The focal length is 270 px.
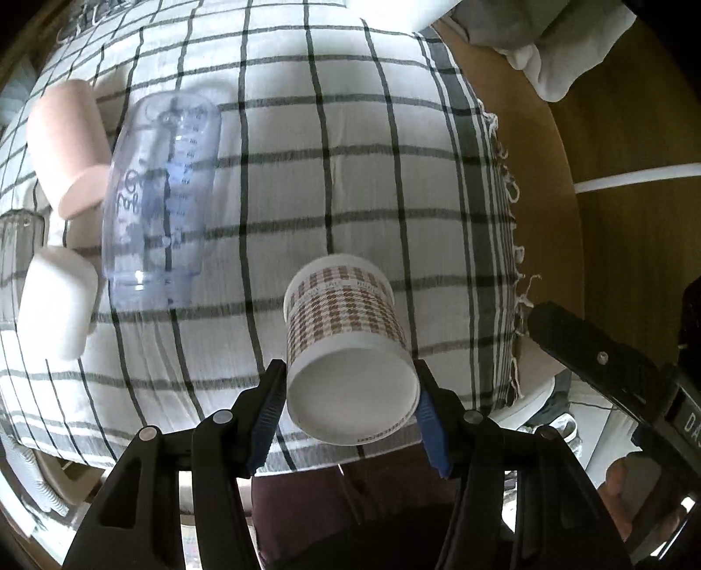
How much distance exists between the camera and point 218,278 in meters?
0.167

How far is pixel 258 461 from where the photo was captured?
6.9 cm

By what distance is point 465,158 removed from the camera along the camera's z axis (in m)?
0.202

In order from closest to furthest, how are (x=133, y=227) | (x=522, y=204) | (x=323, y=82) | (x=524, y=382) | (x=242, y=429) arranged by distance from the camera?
(x=242, y=429), (x=133, y=227), (x=323, y=82), (x=522, y=204), (x=524, y=382)

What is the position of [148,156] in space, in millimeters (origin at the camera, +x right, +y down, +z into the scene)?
(-151, -107, 142)

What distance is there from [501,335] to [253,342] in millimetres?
218

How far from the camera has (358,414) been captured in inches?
3.69

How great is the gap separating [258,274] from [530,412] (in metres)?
0.747

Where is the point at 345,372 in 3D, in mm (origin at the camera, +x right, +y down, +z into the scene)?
(0, 25, 88)

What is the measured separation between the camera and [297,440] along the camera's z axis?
18.9 centimetres

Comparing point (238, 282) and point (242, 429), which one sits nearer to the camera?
point (242, 429)

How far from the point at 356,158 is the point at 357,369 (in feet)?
0.518

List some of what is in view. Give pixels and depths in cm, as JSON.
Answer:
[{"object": "cup", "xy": [346, 333], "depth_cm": 9.1}, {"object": "cloth", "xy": [306, 176], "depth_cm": 17.5}]

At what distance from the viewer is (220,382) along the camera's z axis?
6.77 inches

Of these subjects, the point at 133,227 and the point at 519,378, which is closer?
the point at 133,227

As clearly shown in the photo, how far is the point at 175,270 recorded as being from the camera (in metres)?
0.159

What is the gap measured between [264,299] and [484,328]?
0.613 ft

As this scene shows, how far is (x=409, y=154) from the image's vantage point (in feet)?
0.624
